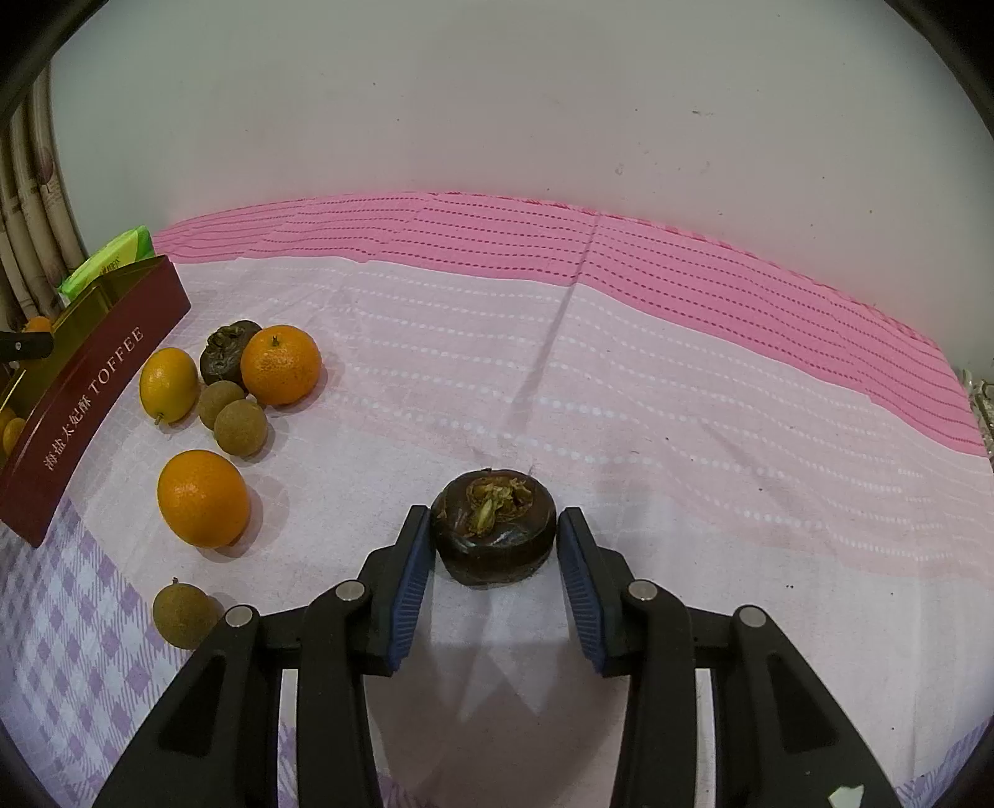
Turning the photo upside down by flipping it top to bottom, on which side would the small orange fruit seen at x=202, y=492 appear, left or right? -> left
If this photo were rotated 90 degrees clockwise, would the small orange fruit seen at x=202, y=492 be below or above the dark brown fruit seen at x=491, y=520? -> above
